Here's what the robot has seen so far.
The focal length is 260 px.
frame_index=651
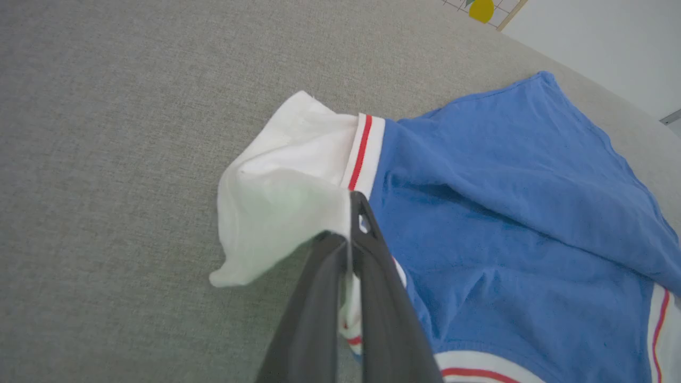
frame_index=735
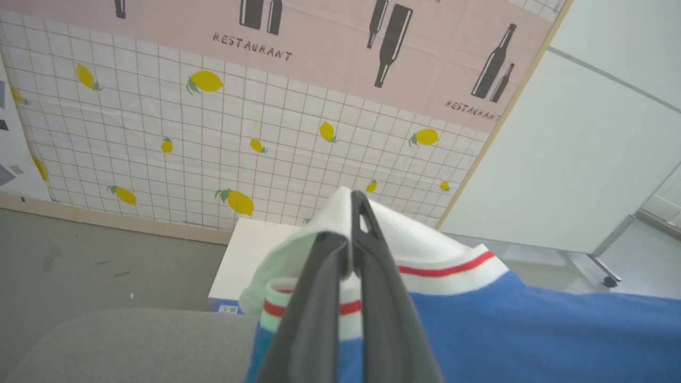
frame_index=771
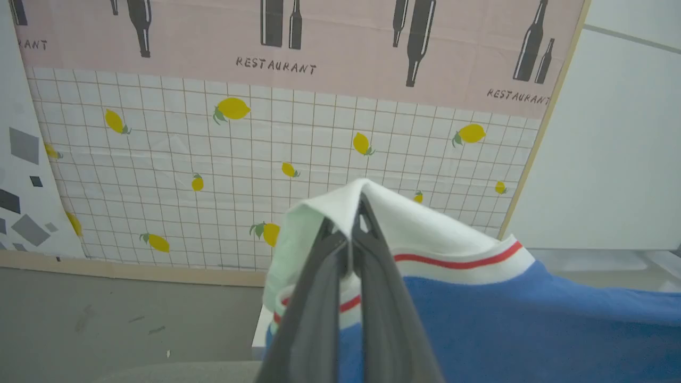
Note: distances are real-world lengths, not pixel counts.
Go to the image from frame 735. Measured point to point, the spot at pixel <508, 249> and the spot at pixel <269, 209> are 1275 millimetres apart.
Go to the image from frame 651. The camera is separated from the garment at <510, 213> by 187 millimetres.
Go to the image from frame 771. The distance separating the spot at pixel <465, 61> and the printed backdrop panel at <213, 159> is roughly 652 millimetres.
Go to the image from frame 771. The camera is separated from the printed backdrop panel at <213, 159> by 647 millimetres.
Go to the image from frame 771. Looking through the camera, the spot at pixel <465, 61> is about 599 millimetres away.
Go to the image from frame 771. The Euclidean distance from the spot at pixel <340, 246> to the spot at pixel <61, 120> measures 848 millimetres.
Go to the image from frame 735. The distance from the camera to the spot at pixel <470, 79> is 671 millimetres.
